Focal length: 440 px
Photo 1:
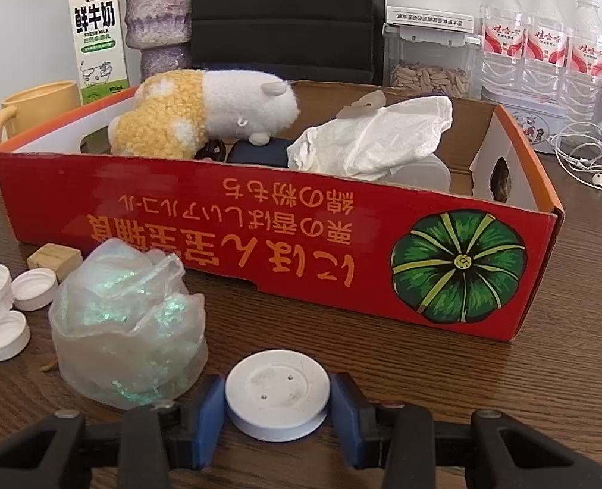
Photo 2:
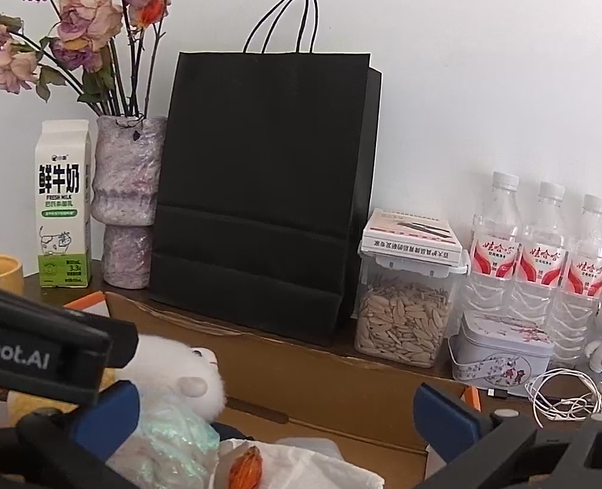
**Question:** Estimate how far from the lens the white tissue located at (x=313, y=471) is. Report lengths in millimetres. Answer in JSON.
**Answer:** {"answer_mm": 180}

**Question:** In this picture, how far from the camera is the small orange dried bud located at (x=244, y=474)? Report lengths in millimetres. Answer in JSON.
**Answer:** {"answer_mm": 180}

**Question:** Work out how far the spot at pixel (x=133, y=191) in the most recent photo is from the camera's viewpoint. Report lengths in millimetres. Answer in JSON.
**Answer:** {"answer_mm": 545}

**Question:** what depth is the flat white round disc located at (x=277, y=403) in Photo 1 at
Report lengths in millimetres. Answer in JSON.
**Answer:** {"answer_mm": 134}

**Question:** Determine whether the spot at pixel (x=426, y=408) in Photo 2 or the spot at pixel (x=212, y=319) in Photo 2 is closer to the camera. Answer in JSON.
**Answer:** {"answer": "spot at pixel (x=426, y=408) in Photo 2"}

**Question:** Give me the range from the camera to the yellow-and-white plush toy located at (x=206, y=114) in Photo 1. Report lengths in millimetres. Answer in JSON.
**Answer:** {"answer_mm": 296}

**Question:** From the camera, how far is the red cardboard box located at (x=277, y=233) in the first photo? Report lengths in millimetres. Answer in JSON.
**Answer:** {"answer_mm": 201}

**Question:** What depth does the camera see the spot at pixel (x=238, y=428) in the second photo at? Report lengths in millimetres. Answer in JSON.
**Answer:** {"answer_mm": 323}

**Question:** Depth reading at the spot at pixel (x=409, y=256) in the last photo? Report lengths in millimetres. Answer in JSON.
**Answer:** {"answer_mm": 410}

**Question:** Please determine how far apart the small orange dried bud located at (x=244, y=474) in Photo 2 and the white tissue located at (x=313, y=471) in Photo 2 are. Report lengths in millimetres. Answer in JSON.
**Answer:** {"answer_mm": 31}

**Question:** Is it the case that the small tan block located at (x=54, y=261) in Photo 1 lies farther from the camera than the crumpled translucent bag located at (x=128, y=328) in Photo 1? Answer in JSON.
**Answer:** {"answer": true}

